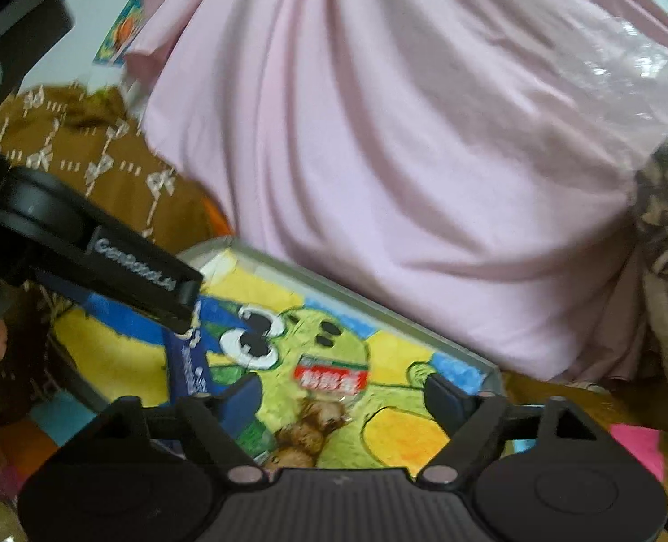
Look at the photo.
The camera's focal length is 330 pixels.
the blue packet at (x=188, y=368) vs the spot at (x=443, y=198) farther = The spot at (x=443, y=198).
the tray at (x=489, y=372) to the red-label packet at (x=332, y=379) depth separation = 0.075 metres.
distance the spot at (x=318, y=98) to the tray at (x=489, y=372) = 0.395 metres.
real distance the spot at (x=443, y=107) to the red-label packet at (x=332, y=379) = 0.356 metres.
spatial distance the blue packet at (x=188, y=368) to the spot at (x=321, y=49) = 0.433 metres.
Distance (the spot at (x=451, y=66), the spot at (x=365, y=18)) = 0.139 metres.
